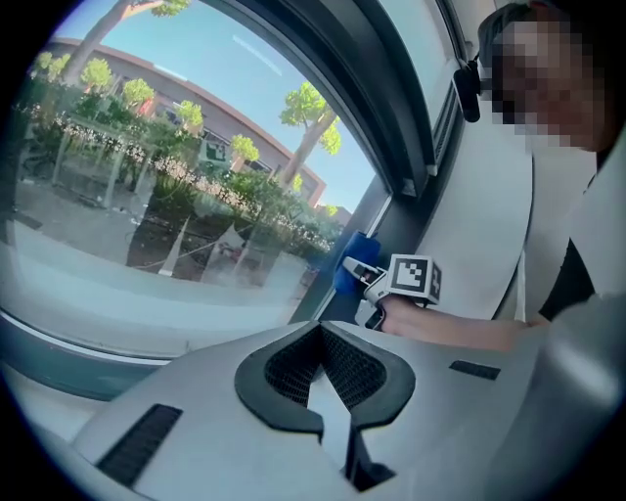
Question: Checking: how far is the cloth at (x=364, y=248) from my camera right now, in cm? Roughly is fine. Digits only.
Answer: 31

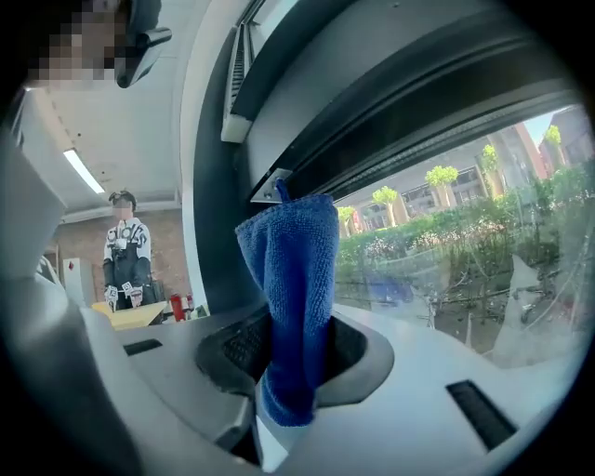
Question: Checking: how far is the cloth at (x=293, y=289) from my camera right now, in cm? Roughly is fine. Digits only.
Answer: 7

